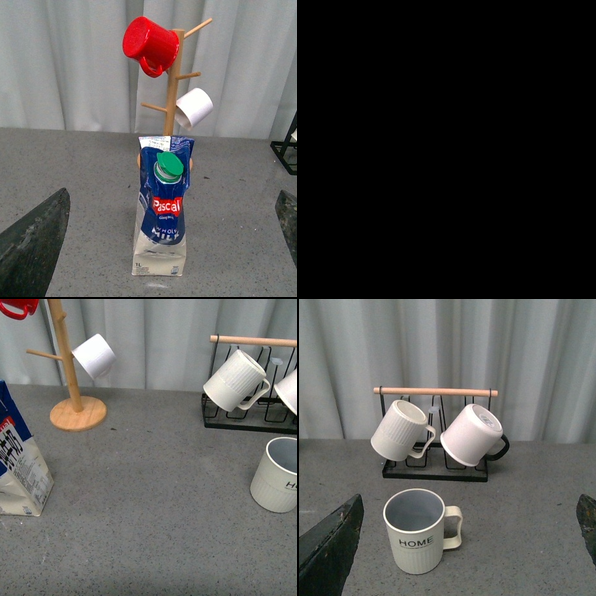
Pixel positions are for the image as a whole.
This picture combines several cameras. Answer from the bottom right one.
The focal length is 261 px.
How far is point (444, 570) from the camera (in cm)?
37.6
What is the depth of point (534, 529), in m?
0.436
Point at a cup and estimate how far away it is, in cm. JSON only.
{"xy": [419, 531], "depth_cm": 32.1}
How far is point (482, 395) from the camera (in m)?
0.511
